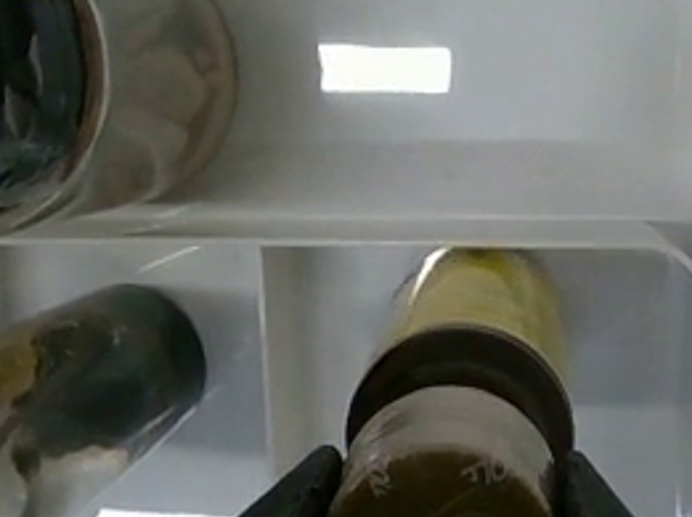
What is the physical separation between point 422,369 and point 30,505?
0.083m

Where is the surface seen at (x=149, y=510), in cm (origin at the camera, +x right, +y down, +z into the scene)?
(-5.4, 7.0, 29.4)

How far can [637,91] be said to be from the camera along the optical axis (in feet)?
0.825

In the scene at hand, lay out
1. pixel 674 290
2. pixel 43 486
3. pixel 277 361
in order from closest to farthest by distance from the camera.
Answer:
pixel 43 486, pixel 674 290, pixel 277 361

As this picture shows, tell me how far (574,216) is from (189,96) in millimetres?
96

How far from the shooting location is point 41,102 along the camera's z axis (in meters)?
0.177

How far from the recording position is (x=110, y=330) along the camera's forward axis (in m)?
0.250

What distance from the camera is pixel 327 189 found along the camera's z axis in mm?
271

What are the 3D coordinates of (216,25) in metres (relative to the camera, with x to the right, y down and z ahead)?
(-0.030, -0.055, 0.261)

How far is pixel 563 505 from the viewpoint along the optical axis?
121mm

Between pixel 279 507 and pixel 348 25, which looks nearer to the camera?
pixel 279 507

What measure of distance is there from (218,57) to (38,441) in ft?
0.340

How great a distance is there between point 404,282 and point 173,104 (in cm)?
7.4

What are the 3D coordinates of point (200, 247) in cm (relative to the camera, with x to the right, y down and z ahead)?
(-3.7, -0.2, 28.0)

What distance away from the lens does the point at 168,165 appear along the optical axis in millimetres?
243

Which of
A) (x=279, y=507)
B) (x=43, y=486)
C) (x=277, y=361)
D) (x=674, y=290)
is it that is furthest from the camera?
(x=277, y=361)

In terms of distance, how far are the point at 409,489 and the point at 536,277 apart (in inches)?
5.18

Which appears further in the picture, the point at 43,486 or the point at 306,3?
the point at 306,3

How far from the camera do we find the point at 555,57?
0.255 metres

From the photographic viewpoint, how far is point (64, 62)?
0.182m

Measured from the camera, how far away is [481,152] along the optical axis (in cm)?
26.1

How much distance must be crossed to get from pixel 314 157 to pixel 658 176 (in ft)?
0.285
